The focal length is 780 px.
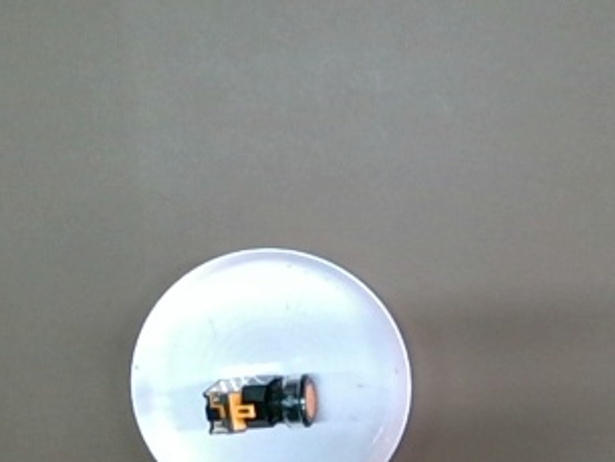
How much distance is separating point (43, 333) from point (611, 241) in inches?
15.33

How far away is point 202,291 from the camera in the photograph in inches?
20.76

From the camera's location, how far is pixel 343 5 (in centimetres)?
51.6

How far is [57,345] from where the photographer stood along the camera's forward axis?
544 mm

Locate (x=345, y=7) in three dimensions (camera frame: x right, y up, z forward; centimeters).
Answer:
(2.6, 14.1, 51.6)

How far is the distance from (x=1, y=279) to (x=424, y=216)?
28.7cm

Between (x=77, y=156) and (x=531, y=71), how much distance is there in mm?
300

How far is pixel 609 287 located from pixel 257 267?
0.24 meters

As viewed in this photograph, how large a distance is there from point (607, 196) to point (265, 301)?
23.9 centimetres

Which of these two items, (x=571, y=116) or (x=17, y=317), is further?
(x=17, y=317)

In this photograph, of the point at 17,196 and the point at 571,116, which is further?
the point at 17,196

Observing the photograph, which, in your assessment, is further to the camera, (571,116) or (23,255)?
(23,255)

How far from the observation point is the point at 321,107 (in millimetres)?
520

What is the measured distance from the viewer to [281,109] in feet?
1.72

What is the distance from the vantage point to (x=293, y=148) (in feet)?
1.72

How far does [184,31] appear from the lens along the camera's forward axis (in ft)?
1.72

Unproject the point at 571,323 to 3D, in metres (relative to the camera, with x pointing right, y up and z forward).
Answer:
(0.180, -0.063, 0.514)

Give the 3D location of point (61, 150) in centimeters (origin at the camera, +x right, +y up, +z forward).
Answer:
(-15.9, 5.1, 53.6)

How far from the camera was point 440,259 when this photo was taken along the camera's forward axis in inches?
20.45

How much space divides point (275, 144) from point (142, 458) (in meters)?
0.24

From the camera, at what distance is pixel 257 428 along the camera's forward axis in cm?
53.2
